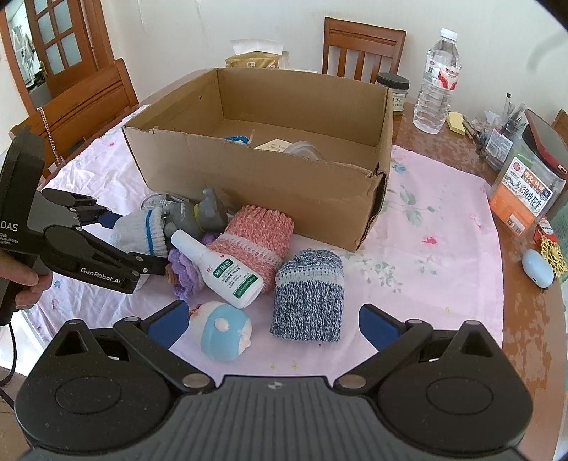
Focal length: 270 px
Input: What is wider in real life, the blue-grey knitted roll at (308, 303) or the box at (332, 197)?
Output: the box
Input: What vertical direction in the picture is the blue-grey knitted roll at (308, 303) from the box at (332, 197), up or down?
Output: down
